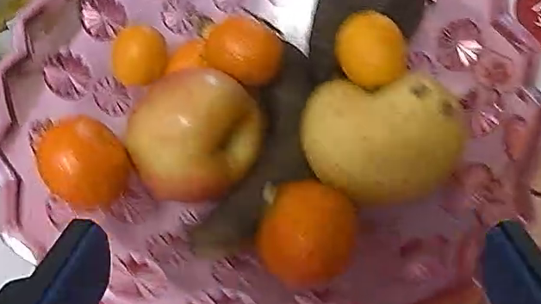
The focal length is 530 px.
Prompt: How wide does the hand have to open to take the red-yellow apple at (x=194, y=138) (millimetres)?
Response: Somewhere near 63 mm.

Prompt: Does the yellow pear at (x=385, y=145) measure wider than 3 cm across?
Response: yes

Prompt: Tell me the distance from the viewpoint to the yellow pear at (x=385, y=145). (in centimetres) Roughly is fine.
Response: Close to 21 cm.

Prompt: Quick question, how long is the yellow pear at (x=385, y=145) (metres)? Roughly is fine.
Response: Approximately 0.07 m.

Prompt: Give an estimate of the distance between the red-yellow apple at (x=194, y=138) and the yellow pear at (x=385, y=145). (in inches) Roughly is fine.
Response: Looks like 3 in.

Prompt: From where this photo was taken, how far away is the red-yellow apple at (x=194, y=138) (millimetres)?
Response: It's about 227 mm away.

